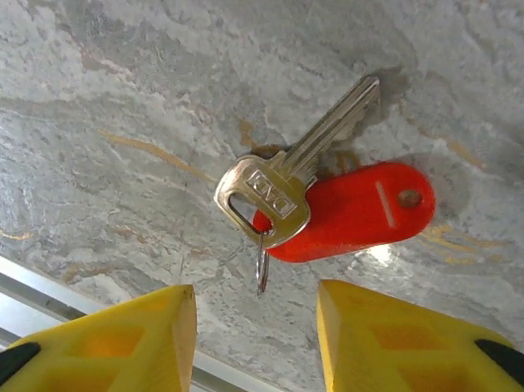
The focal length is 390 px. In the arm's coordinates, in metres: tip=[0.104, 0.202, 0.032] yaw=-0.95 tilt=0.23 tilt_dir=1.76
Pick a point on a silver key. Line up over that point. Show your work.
Silver key: at (293, 177)
Going straight down, the gripper lands at: (268, 260)
Offset right in the picture ≈ 0.007 m
Offset up in the picture ≈ 0.025 m
Picture right, in the arm's axes = (cos(yaw), sin(yaw)) = (cos(-0.95), sin(-0.95)) = (0.582, -0.813)
Picture up, in the arm's axes = (-sin(yaw), cos(yaw)) = (0.813, 0.582)
Move = offset right · picture right + offset up · picture up = 0.007 · (0.582, -0.813) + 0.025 · (0.813, 0.582) = (0.024, 0.009) m
Goal = tip + move = (0.104, 0.202) + (0.024, 0.009) = (0.128, 0.211) m
Distance to move = √(0.024² + 0.009²) = 0.026 m
Lined up already (within 0.02 m)? 0.026 ≥ 0.02, so no
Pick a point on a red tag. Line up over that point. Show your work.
Red tag: at (355, 208)
Going straight down, the gripper lands at: (268, 260)
Offset right in the picture ≈ 0.022 m
Offset up in the picture ≈ 0.017 m
Picture right, in the arm's axes = (cos(yaw), sin(yaw)) = (cos(-0.95), sin(-0.95)) = (0.582, -0.813)
Picture up, in the arm's axes = (-sin(yaw), cos(yaw)) = (0.813, 0.582)
Move = offset right · picture right + offset up · picture up = 0.022 · (0.582, -0.813) + 0.017 · (0.813, 0.582) = (0.027, -0.008) m
Goal = tip + move = (0.104, 0.202) + (0.027, -0.008) = (0.131, 0.194) m
Distance to move = √(0.027² + (-0.008)²) = 0.028 m
Lined up already (within 0.02 m)? 0.028 ≥ 0.02, so no
